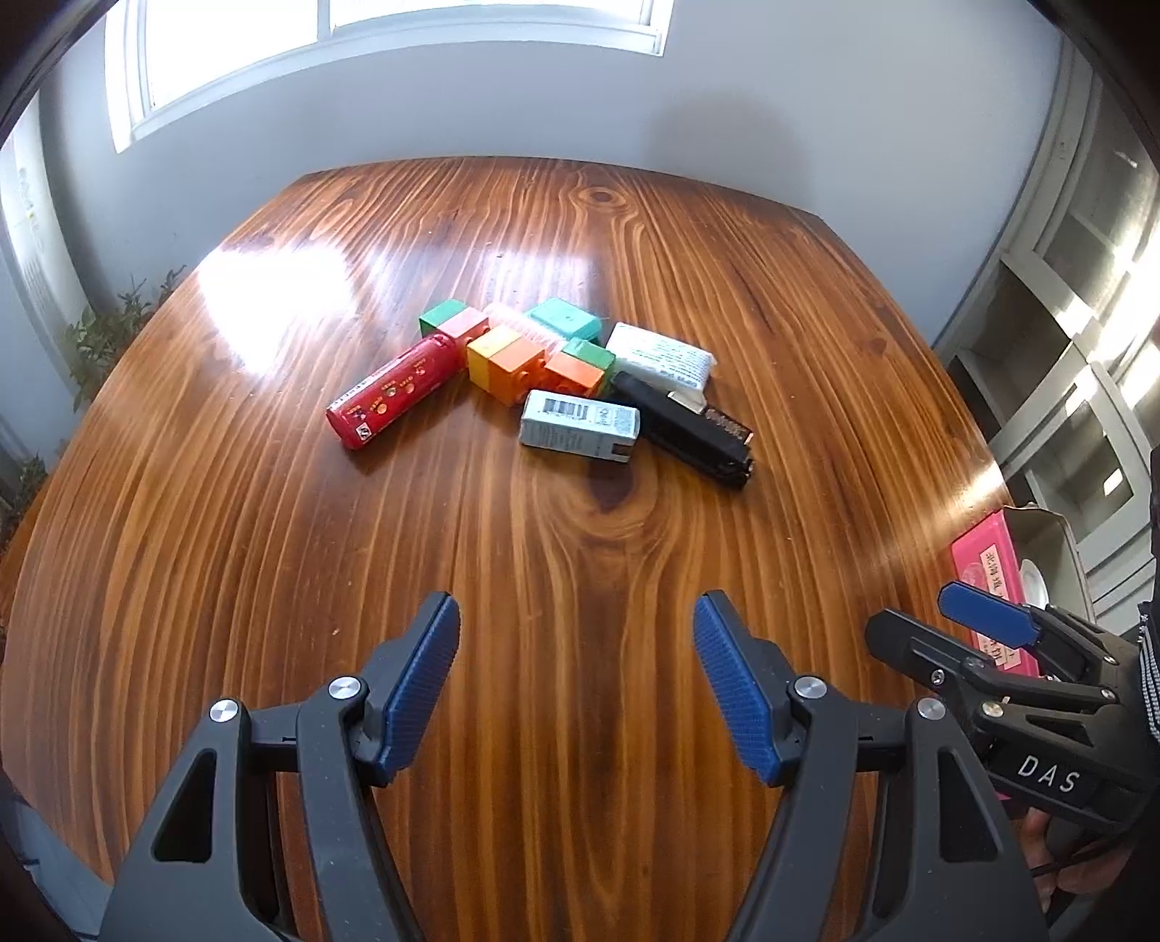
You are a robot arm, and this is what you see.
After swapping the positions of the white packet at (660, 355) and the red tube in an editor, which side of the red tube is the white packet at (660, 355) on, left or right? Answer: Left
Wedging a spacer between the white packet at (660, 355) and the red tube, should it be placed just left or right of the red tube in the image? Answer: Right
